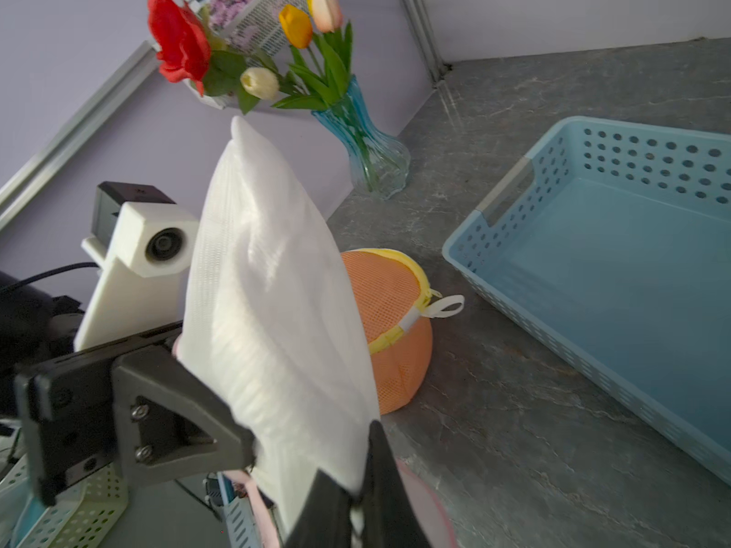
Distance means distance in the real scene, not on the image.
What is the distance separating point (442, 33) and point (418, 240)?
49.0 cm

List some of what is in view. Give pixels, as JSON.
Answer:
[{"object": "orange mesh bag", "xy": [392, 332]}]

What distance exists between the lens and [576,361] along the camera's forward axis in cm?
27.4

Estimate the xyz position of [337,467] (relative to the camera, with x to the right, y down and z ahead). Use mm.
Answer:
(-7, 43, 74)

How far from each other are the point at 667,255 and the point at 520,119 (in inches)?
11.61

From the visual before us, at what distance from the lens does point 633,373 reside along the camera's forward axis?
282mm

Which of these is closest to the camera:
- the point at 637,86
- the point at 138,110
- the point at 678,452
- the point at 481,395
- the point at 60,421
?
the point at 60,421

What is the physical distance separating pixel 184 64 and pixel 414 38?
564mm

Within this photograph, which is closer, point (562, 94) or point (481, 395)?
point (481, 395)

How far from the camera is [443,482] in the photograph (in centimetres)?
32.0

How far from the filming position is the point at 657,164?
1.023 ft

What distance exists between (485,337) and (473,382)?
50mm

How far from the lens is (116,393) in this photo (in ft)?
0.48

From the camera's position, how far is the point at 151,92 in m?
0.47

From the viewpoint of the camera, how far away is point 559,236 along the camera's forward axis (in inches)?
14.76

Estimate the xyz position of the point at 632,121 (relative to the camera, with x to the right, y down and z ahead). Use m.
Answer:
(0.340, -0.182, 0.401)

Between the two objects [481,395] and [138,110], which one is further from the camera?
[138,110]

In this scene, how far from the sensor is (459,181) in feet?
1.67
